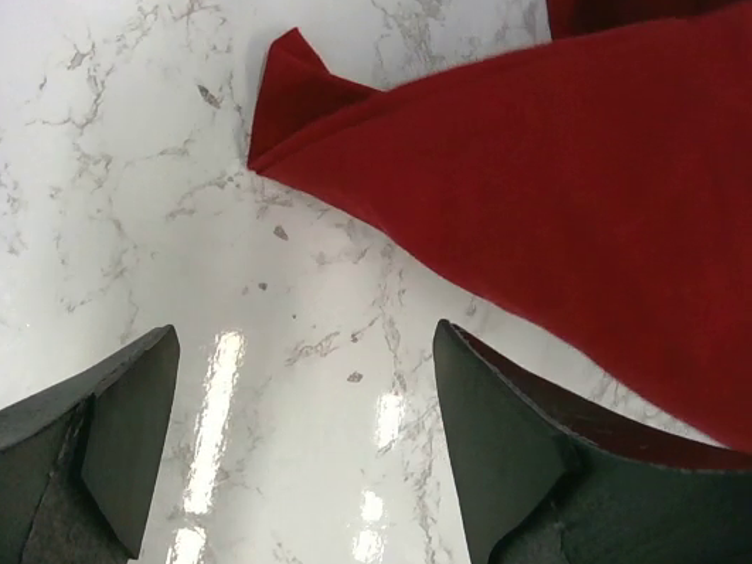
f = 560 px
The approach depth from the fingertips to the cloth at (571, 179) is about 11.0 centimeters.
Taken left-right from the claw, the cloth at (571, 179) is located 12.1 centimeters right.
